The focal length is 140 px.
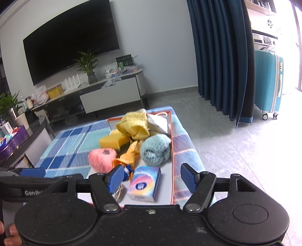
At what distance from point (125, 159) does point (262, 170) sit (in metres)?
0.762

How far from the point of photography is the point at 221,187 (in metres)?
0.083

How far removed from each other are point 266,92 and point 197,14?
97.7 cm

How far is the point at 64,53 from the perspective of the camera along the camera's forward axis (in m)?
1.260

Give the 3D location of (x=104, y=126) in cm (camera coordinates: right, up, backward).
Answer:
(-18.9, 2.3, -54.3)

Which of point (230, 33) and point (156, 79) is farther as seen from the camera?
point (156, 79)

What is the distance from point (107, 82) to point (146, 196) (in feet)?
4.096

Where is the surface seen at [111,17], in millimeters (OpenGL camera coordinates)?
(-451, 1271, -1137)

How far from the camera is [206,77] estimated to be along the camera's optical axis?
1302 millimetres

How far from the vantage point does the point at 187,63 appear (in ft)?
5.030

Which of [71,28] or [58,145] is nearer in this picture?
[58,145]

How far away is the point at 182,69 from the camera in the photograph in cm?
157.7

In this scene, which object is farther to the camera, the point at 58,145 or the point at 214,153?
the point at 214,153

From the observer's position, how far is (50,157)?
1.406ft

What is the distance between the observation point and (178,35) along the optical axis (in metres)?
1.330

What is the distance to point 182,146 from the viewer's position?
0.356 m

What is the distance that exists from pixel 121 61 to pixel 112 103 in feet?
1.739

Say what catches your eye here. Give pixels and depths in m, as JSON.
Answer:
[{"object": "tissue pack", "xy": [144, 183], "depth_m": 0.249}, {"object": "dark side table", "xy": [35, 135], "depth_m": 0.563}]
